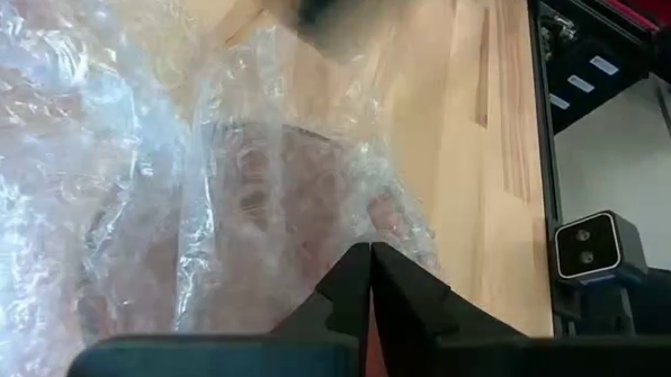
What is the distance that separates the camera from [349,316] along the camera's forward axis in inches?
2.47

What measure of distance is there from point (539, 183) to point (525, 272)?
0.09 meters

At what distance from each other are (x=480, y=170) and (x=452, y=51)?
5.23 inches

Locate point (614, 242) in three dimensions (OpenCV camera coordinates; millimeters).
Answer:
(186, 36, 240)

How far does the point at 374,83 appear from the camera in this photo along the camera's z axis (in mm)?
292

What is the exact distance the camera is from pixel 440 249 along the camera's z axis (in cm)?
24.5

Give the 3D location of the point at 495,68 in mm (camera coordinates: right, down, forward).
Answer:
(163, -122, 371)

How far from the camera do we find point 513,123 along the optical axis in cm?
34.1

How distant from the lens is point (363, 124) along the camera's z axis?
0.875ft

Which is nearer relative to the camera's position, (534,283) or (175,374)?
(175,374)

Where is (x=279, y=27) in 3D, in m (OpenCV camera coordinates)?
(-0.042, -0.122, 0.277)

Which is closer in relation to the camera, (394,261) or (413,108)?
(394,261)

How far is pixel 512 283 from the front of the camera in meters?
0.26

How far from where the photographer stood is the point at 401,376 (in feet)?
0.24

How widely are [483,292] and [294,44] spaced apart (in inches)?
8.79

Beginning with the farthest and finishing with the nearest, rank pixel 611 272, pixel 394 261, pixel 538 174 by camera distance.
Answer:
1. pixel 538 174
2. pixel 611 272
3. pixel 394 261

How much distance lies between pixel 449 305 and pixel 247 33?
0.25 meters

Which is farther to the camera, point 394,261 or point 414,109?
point 414,109

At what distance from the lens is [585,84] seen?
0.61 metres

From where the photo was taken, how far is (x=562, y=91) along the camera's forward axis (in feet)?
2.05

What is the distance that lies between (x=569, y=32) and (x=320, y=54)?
0.48 meters

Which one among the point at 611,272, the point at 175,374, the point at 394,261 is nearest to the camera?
the point at 175,374

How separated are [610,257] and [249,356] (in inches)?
11.05
